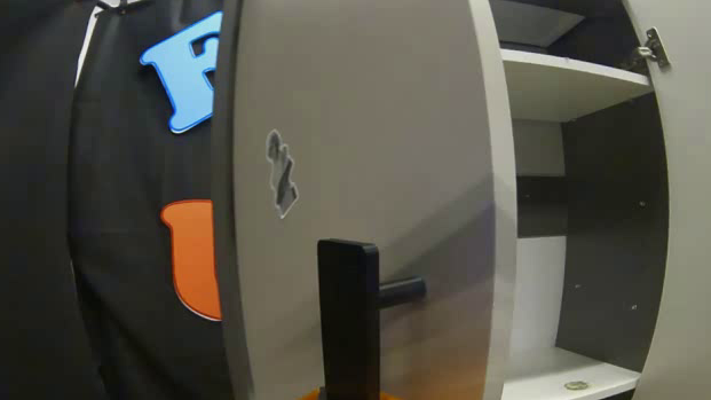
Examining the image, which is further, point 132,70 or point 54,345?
point 132,70

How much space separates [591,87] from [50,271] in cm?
107.9

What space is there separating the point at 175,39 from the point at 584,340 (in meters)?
1.160

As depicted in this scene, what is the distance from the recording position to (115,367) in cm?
70.1

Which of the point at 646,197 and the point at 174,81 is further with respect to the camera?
the point at 174,81

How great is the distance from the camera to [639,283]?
0.355 m

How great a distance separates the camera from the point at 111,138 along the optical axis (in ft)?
2.464

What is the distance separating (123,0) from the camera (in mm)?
772

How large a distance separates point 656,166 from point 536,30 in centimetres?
34.1

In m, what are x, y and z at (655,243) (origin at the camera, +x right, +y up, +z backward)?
(0.361, -0.048, -0.329)

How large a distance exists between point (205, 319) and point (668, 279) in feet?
2.866

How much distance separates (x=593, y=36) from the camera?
41.7 centimetres

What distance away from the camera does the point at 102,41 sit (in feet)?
2.429

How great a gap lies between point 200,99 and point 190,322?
1.977 feet

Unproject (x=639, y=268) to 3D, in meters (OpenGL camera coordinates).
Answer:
(0.364, -0.088, -0.357)

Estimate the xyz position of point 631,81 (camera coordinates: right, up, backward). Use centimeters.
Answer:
(31.7, 16.6, -31.5)

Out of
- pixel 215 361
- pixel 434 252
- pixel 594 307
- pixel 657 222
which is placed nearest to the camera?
pixel 434 252

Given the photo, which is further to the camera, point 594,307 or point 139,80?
point 139,80

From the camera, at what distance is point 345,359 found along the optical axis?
111mm

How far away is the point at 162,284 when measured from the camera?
74.6 centimetres

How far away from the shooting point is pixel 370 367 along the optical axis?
0.350 feet

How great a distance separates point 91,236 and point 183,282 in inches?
11.00

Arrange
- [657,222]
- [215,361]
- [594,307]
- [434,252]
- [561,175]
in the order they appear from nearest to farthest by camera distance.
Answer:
1. [434,252]
2. [657,222]
3. [594,307]
4. [561,175]
5. [215,361]
